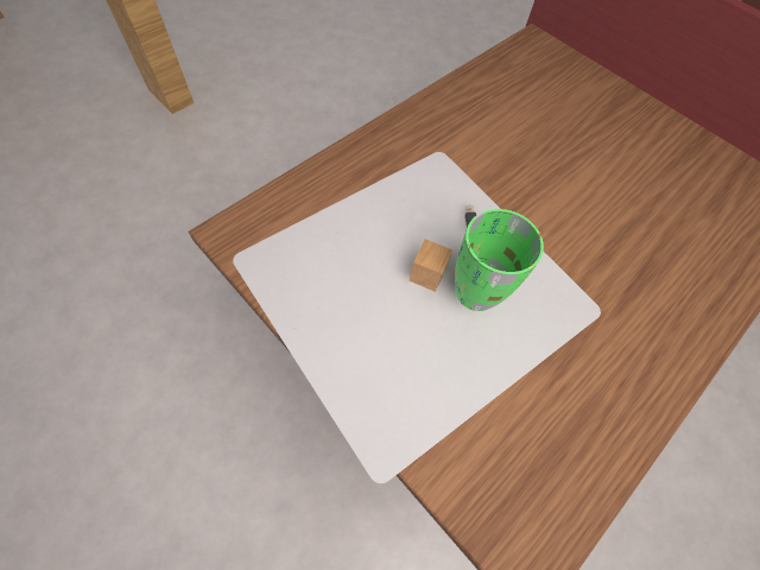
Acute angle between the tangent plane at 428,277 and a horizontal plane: 90 degrees
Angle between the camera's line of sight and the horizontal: 62 degrees
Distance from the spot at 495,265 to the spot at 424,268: 0.11 metres
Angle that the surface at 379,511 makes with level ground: 0 degrees
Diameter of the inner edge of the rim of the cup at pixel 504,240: 0.08 metres
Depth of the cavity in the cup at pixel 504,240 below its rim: 0.12 metres
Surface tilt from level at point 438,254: 0 degrees
